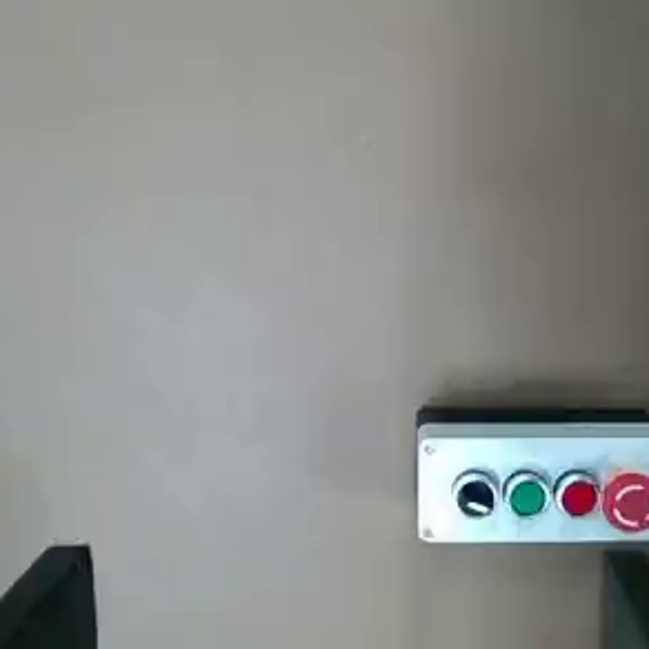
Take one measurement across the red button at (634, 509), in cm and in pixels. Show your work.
Actual span ≈ 3.8 cm
Edge pixels: (634, 472), (634, 532)
Apparent span = 532 - 472 = 60 px
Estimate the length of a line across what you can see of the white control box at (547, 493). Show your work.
Actual span ≈ 7.7 cm
Edge pixels: (547, 421), (547, 541)
Apparent span = 541 - 421 = 120 px
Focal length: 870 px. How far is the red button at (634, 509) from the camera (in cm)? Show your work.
Distance = focal length × actual span / apparent span = 870 × 3.8 / 60 = 55.1 cm
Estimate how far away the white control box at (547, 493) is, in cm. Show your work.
Distance = focal length × actual span / apparent span = 870 × 7.7 / 120 = 55.8 cm
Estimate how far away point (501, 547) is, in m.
0.639
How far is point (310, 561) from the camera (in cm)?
63.9
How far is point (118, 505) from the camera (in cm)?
63.0
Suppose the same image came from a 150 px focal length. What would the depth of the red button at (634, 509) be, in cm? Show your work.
Distance = focal length × actual span / apparent span = 150 × 3.8 / 60 = 9.5 cm
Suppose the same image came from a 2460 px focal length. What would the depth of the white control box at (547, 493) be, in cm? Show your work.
Distance = focal length × actual span / apparent span = 2460 × 7.7 / 120 = 157.8 cm
